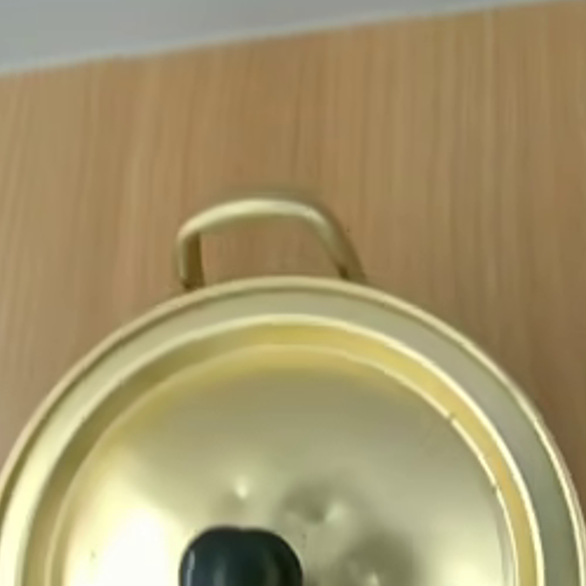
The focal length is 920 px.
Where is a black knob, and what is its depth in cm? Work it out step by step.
Position in the image: (237, 573)
Edge pixels: (179, 580), (301, 580)
Apparent size = 301 - 179 = 122 px
True size ≈ 3.2 cm
Depth = focal length * true size / apparent size = 920 * 3.2 / 122 = 24.1 cm
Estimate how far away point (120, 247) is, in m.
0.373
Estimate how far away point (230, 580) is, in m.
0.219
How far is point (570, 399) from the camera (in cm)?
30.6
